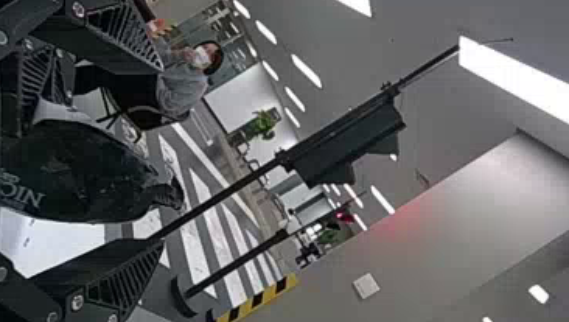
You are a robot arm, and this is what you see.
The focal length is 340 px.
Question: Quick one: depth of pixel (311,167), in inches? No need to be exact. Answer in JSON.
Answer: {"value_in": 79}

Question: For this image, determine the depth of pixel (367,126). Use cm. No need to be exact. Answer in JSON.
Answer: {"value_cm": 202}

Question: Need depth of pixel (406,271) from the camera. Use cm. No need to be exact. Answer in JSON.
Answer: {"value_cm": 209}

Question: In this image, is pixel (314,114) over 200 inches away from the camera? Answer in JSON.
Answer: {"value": true}

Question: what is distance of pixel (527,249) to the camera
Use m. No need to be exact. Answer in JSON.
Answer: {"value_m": 1.92}

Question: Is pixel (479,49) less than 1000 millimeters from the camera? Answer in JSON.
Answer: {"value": false}

